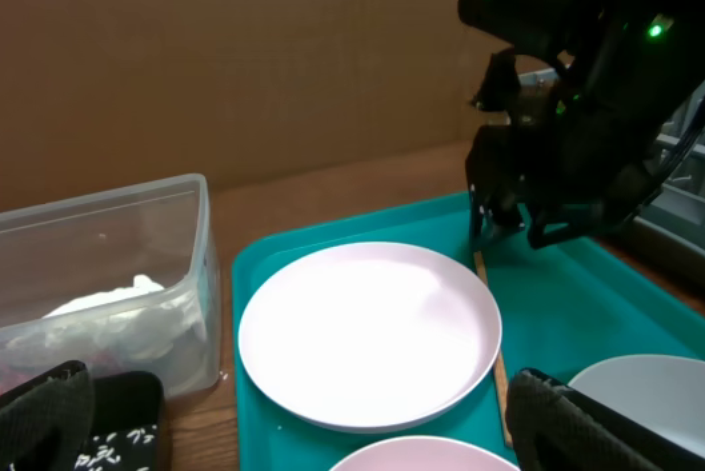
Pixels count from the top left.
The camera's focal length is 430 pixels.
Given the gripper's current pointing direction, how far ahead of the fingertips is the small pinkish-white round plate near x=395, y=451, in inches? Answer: Approx. 2.6 in
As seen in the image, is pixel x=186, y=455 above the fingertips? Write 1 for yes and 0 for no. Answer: 0
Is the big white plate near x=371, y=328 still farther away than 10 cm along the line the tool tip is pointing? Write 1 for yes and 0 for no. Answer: 1
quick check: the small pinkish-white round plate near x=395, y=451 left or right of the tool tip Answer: Right
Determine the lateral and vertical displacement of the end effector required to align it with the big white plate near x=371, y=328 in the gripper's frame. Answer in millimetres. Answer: 52 mm to the right, 138 mm down
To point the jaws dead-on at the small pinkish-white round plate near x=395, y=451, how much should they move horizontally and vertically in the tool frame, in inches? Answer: 1.7 in to the right, 4.3 in down
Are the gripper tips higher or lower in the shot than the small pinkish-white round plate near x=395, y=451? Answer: Higher
